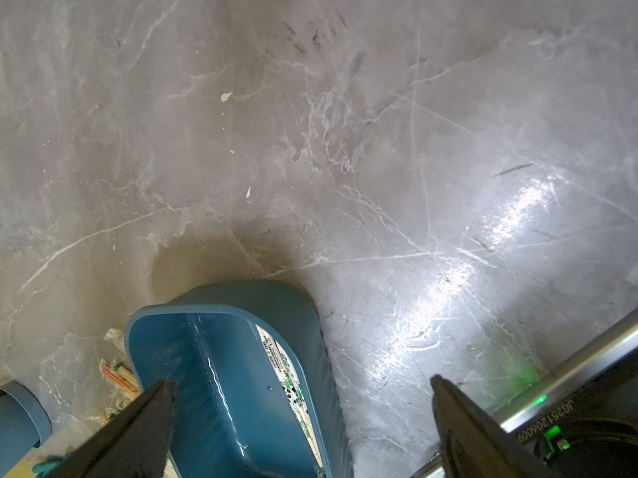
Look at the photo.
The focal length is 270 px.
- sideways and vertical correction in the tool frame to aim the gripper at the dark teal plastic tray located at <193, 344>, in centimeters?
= left 10.2, down 12.3
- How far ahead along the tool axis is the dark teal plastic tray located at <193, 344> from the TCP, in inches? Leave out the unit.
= 5.4
